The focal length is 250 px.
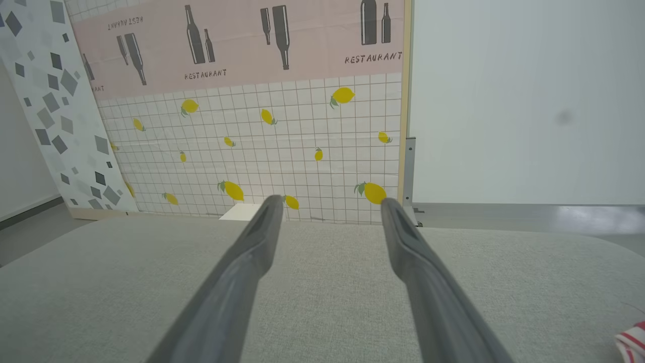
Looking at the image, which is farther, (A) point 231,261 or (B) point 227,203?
(B) point 227,203

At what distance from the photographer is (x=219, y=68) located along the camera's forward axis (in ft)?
2.868

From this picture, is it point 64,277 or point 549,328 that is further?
point 64,277

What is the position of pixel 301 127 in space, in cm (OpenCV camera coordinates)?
(-7.7, -18.7, 89.4)

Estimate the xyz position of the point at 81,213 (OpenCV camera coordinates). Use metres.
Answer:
(-1.388, 0.197, 1.377)

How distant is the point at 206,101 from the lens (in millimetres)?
931

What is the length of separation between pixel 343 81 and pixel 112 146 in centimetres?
108.9

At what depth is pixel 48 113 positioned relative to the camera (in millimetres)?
1115

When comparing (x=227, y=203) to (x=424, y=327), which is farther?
(x=227, y=203)

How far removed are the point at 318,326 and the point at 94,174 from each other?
1501 mm

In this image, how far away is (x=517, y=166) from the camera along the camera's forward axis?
0.942 m

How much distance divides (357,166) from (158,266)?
0.676 meters

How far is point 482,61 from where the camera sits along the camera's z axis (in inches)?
33.14

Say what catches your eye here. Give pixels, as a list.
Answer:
- garment [633,341]

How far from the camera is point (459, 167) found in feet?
3.243

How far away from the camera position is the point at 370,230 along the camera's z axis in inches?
17.25

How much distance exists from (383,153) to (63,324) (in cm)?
82.9

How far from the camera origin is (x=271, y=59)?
830mm
